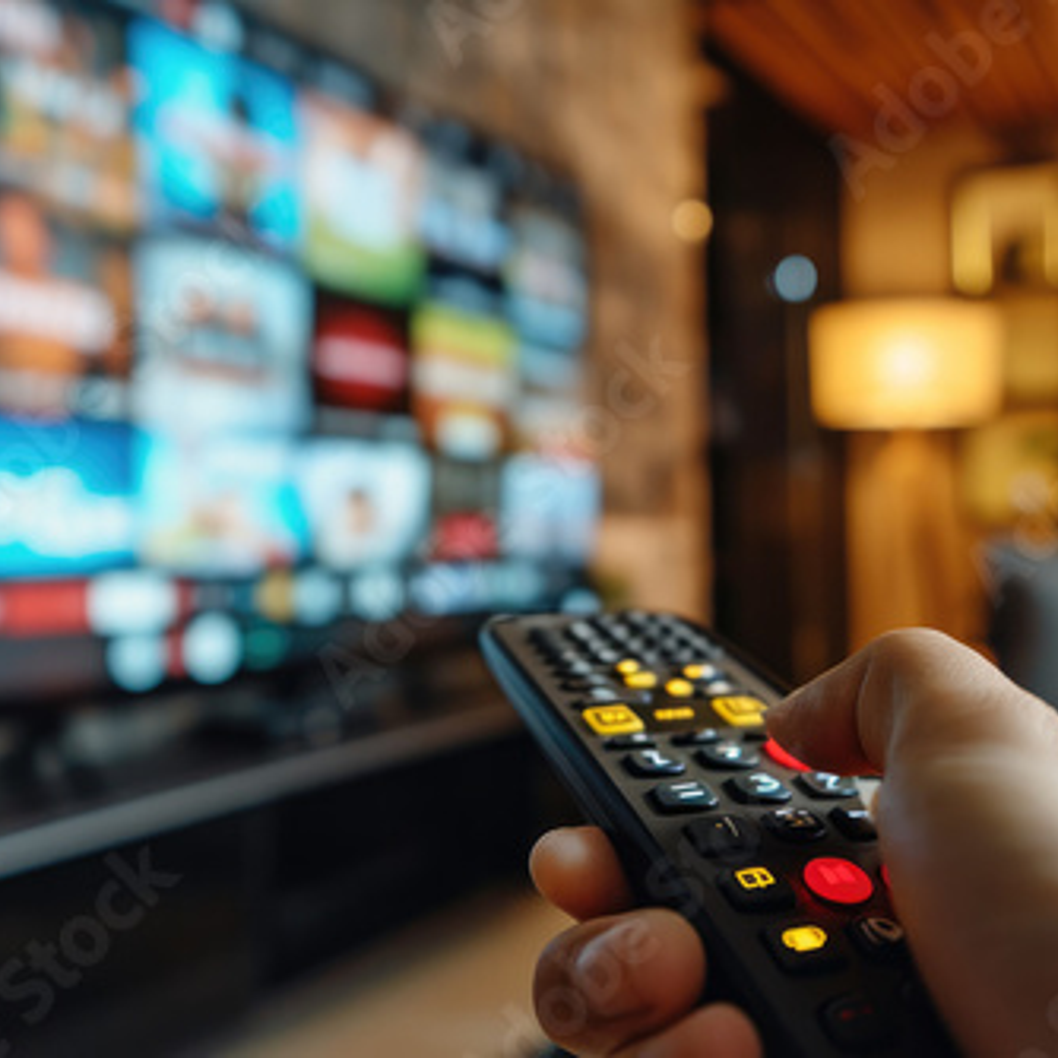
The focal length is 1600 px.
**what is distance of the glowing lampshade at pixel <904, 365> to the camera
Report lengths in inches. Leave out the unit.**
127.7

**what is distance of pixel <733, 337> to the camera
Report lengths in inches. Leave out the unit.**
141.7

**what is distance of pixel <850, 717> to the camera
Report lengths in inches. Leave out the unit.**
35.0

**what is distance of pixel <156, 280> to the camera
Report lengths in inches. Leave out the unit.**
64.0

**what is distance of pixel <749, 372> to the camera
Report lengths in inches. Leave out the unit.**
141.7

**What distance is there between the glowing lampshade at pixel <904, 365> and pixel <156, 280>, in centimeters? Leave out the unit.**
197.0

